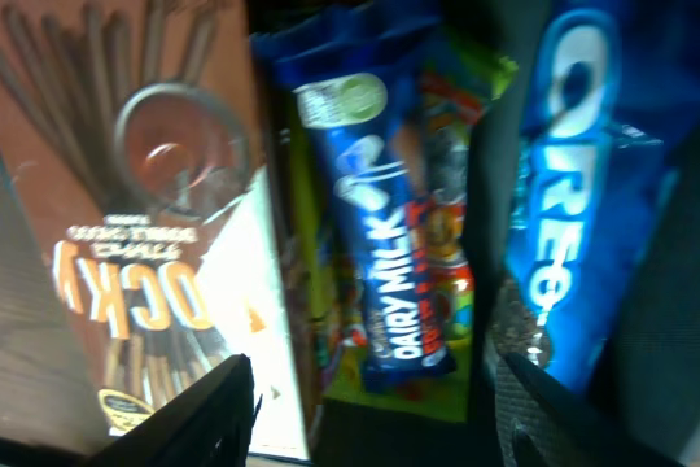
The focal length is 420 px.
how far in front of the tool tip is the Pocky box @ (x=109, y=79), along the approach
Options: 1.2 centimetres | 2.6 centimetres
2.6 centimetres
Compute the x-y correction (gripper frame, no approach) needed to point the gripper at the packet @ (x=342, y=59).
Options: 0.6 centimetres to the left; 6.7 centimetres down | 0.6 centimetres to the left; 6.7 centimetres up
0.6 centimetres to the left; 6.7 centimetres up
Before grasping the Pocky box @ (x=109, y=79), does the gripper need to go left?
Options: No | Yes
Yes
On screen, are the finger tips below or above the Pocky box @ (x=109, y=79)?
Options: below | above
below
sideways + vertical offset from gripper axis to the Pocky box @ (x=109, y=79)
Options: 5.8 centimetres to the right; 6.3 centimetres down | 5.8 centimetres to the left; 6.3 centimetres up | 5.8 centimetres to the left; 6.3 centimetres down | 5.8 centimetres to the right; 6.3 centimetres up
5.8 centimetres to the left; 6.3 centimetres up
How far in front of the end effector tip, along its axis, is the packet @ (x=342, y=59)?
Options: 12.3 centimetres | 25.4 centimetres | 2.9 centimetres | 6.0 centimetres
2.9 centimetres
